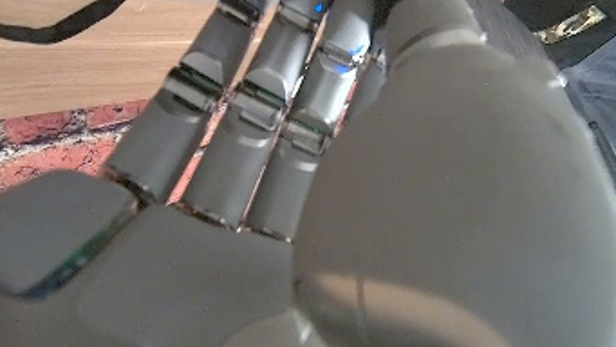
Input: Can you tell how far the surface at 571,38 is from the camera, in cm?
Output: 98.2 centimetres
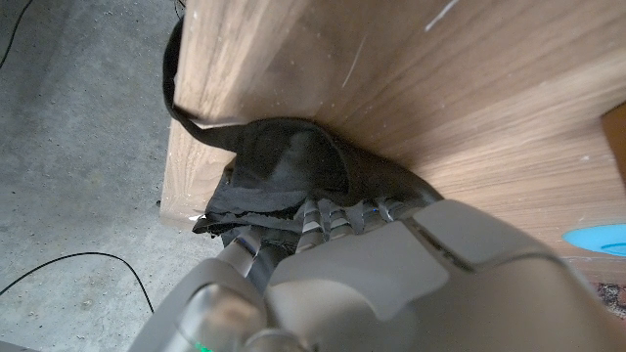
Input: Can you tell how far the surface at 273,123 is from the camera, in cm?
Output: 11.8 centimetres
